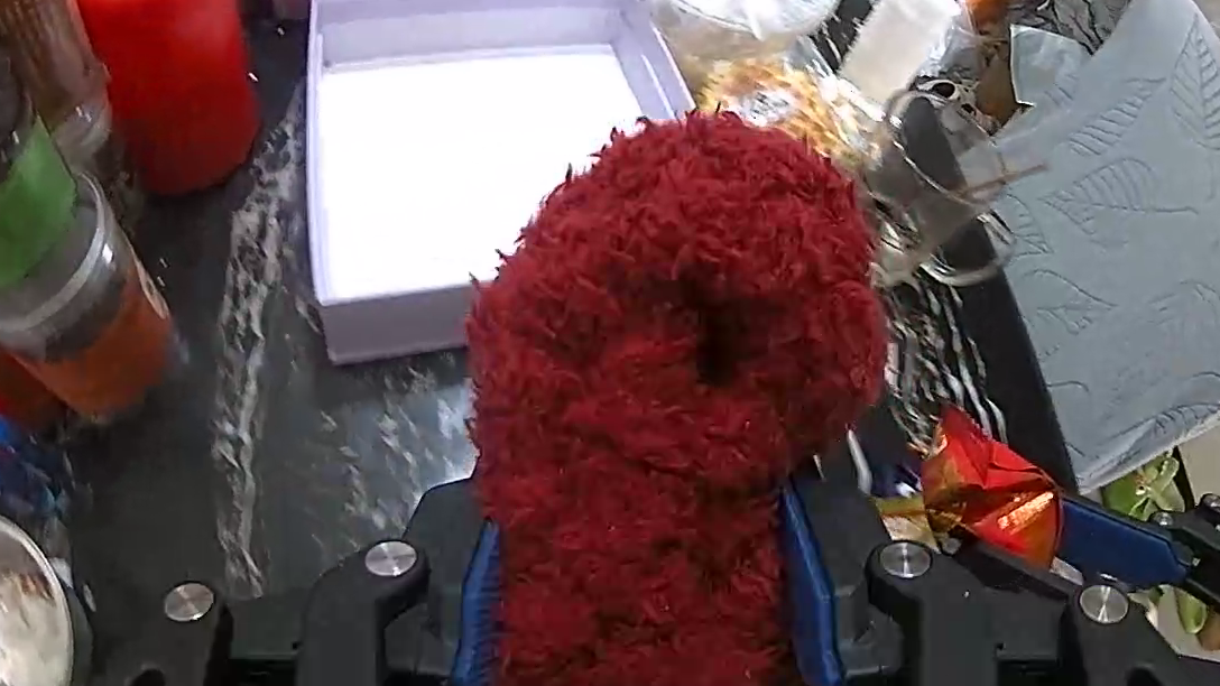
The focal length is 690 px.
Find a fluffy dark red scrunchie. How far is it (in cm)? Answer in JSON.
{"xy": [683, 328], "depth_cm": 8.7}
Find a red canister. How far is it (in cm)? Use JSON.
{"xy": [159, 15], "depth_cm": 25.3}
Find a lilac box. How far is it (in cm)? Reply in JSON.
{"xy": [483, 45], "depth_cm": 46.1}
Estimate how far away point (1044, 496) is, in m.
0.147
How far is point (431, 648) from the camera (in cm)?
6.7
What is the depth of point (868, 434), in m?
0.377
